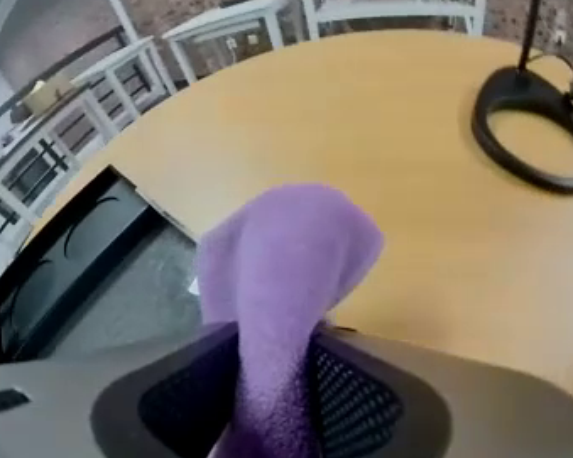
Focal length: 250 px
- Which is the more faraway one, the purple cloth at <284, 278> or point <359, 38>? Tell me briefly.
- The farther one is point <359, 38>.
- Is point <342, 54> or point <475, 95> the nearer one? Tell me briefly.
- It looks like point <475, 95> is nearer.
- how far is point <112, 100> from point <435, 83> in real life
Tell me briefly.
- Close to 323.4 centimeters.
